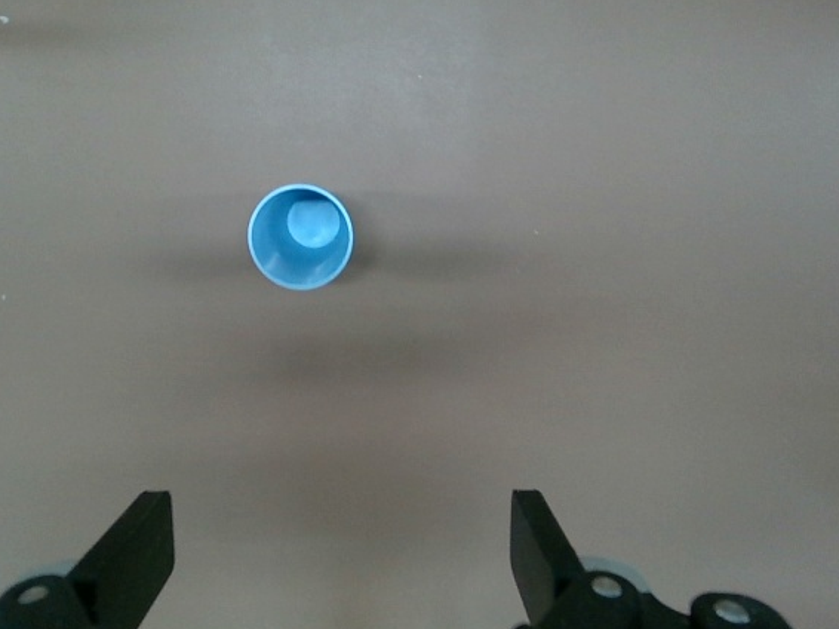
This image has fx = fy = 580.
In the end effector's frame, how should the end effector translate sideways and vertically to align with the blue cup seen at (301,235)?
Left 6.1 centimeters and up 7.6 centimeters.

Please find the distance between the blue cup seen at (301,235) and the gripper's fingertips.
38.1 centimeters.

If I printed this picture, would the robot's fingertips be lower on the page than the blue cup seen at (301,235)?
Yes.

